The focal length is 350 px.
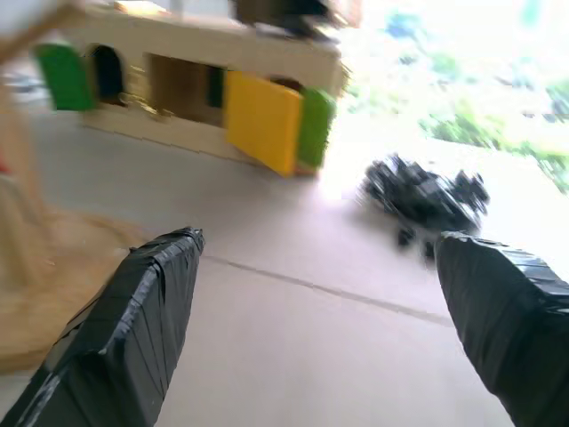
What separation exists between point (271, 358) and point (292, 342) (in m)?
0.017

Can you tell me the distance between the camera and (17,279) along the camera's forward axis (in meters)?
0.197

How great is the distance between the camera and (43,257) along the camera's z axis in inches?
8.07

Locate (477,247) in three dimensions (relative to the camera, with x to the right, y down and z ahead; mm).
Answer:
(46, 8, 80)

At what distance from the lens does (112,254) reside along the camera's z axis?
0.745ft

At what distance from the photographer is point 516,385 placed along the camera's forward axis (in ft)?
0.221

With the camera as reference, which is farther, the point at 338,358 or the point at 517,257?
the point at 338,358

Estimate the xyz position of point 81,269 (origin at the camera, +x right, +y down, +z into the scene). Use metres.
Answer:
(-0.120, 0.033, 0.210)

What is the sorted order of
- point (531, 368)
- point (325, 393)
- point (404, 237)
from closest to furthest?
1. point (531, 368)
2. point (325, 393)
3. point (404, 237)

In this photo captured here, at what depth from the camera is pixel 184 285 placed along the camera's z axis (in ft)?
0.278

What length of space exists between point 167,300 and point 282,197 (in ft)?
0.905

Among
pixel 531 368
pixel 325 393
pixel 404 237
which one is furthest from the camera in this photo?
pixel 404 237

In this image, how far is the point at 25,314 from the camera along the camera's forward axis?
7.11 inches

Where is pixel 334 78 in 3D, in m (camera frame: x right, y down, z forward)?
(0.053, -0.131, 0.338)

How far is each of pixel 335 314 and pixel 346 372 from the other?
0.139 ft

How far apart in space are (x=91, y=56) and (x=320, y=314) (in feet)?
1.218

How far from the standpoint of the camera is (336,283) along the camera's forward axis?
247 mm

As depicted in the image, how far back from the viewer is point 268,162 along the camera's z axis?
33.8 centimetres

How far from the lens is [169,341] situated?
7.4 cm

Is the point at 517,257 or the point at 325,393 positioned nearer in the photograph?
the point at 517,257

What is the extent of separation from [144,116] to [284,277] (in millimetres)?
279

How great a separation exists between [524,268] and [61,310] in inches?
8.09

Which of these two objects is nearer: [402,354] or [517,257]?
[517,257]
